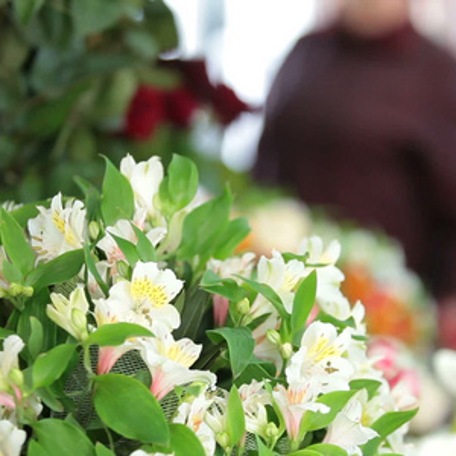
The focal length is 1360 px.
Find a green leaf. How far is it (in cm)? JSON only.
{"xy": [134, 415], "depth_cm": 111.7}
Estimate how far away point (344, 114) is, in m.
2.67
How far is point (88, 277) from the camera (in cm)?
117.4
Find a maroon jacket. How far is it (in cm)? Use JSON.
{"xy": [382, 148], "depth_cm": 266.5}
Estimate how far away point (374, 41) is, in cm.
274.8
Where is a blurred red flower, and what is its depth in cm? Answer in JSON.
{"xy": [145, 113], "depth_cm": 164.9}
